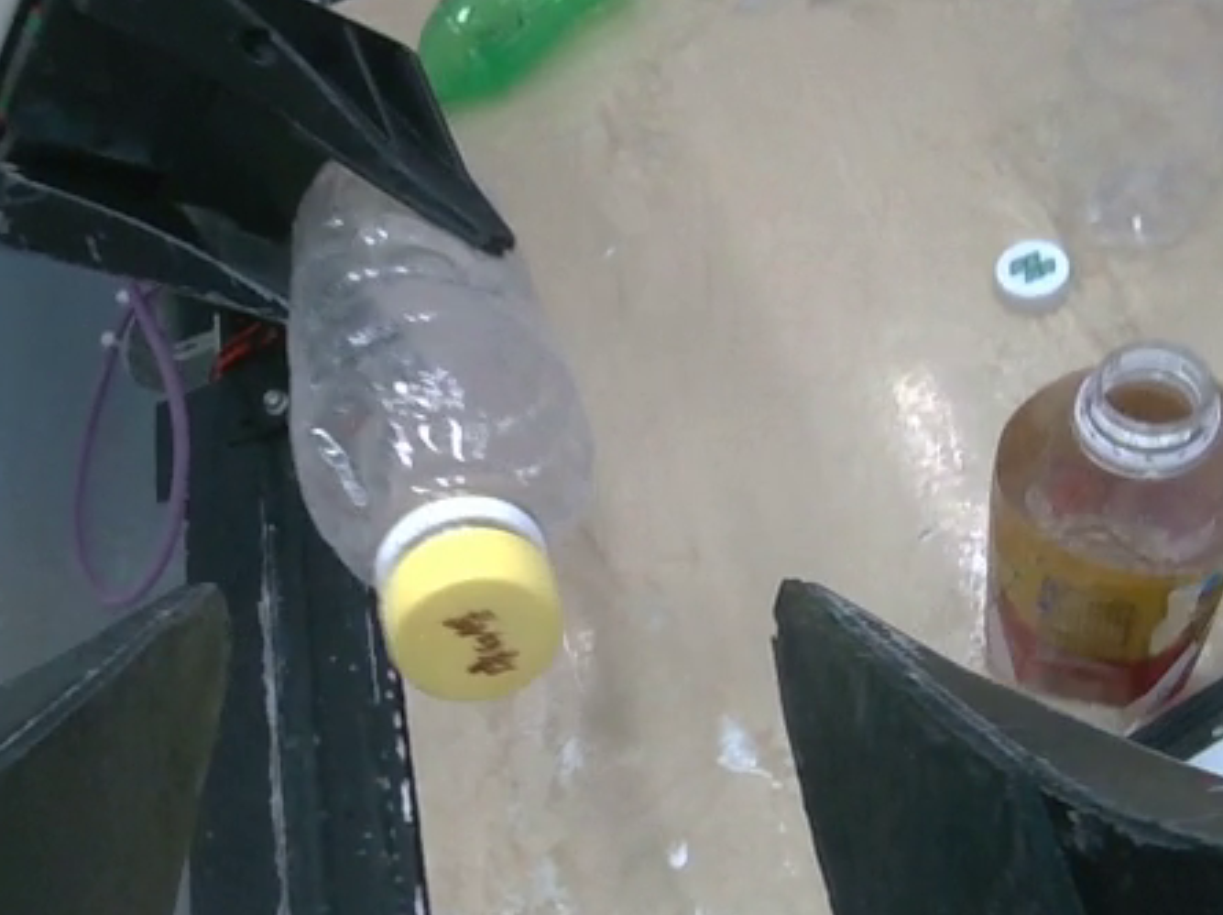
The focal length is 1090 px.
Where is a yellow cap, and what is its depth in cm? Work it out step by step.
Pixel: (471, 597)
Endpoints: (385, 628), (559, 599)
Apparent size = sqrt((559 - 385)**2 + (628 - 599)**2) = 176 px
True size ~ 2.8 cm
Distance from the camera = focal length * true size / apparent size = 1090 * 2.8 / 176 = 17.3 cm
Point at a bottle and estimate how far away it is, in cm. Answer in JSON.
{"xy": [441, 432], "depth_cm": 19.7}
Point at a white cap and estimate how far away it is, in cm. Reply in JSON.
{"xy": [1031, 273], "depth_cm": 45.5}
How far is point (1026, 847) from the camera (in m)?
0.076
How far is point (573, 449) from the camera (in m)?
0.220
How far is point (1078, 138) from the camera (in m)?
0.424
